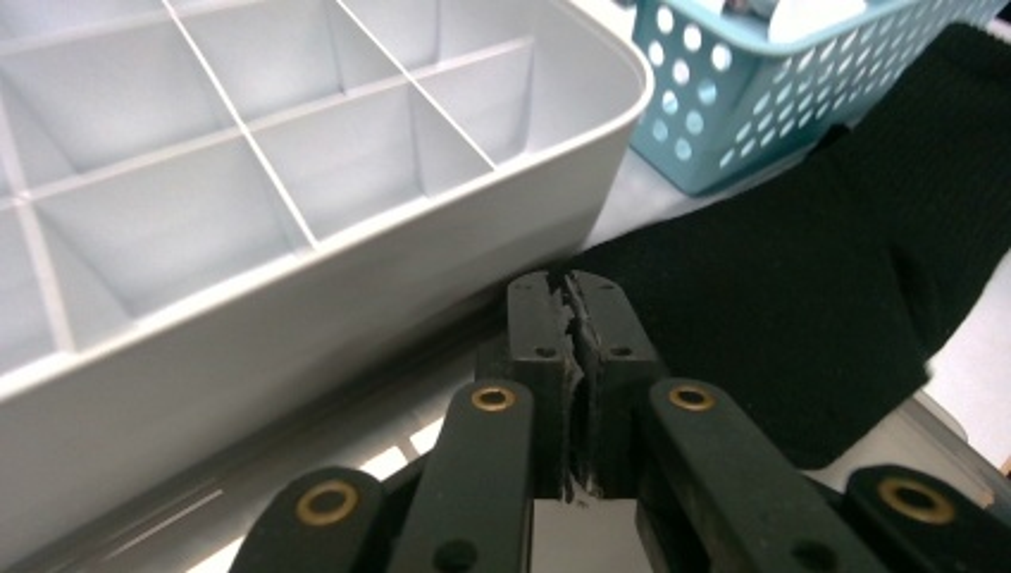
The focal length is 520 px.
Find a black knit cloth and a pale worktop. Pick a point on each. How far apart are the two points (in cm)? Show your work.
Black knit cloth: pixel (788, 297), depth ≈ 20.5 cm
Pale worktop: pixel (971, 359), depth ≈ 20.8 cm
Gap across the image ≈ 8.0 cm
Depth gap = 20.8 − 20.5 = 0.3 cm
Distance = √(gap across the image² + depth gap²) = √(8.0² + 0.3²) = 8.0 cm
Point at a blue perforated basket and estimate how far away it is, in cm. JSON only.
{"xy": [764, 108], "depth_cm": 21.2}
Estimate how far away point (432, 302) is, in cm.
16.5
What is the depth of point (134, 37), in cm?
19.7
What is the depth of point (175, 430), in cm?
13.2
